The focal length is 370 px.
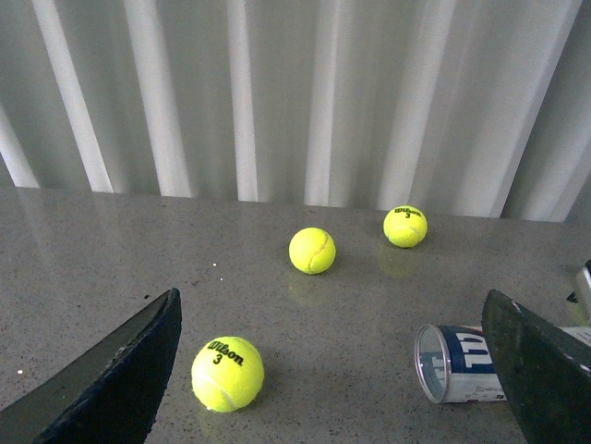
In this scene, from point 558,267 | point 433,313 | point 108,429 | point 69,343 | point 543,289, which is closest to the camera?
point 108,429

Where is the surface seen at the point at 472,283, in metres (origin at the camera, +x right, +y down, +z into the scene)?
(0.259, 0.082, 0.536)

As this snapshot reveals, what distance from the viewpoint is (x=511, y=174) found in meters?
0.659

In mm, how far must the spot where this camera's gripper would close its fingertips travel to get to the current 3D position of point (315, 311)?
381

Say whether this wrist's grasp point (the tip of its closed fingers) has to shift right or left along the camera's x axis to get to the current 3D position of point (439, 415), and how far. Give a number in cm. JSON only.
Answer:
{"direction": "right", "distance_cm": 13.1}

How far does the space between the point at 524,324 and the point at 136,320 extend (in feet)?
0.290

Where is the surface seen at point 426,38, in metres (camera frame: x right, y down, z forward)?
(0.198, -0.285, 0.552)

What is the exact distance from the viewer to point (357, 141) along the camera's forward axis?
65.5 centimetres

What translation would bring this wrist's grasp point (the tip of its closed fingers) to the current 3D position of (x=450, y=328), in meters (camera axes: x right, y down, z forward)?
(0.139, 0.075, 0.249)

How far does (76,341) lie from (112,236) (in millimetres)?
225

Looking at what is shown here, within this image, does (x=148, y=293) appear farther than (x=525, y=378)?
Yes

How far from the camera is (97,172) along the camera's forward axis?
27.83 inches

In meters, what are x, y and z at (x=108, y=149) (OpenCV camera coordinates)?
(-0.347, -0.145, 0.680)

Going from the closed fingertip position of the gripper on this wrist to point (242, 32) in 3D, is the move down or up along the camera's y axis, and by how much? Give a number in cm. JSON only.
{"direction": "up", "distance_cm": 31.1}

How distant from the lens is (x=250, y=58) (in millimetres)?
566

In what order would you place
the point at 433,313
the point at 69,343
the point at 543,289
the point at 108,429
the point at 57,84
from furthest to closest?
the point at 57,84
the point at 543,289
the point at 433,313
the point at 69,343
the point at 108,429

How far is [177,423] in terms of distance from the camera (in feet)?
1.111

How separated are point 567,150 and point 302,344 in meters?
0.580

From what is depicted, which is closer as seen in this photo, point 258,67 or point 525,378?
point 525,378

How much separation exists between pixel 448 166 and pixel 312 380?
1.587 feet

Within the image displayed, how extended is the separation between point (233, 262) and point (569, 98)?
60.9 cm

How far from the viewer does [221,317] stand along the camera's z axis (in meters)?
0.455

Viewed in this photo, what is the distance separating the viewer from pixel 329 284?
519 millimetres

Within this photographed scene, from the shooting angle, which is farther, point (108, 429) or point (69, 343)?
point (69, 343)

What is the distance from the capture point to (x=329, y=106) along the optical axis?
23.86 inches

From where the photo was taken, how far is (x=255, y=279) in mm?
521

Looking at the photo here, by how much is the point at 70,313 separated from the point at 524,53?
739mm
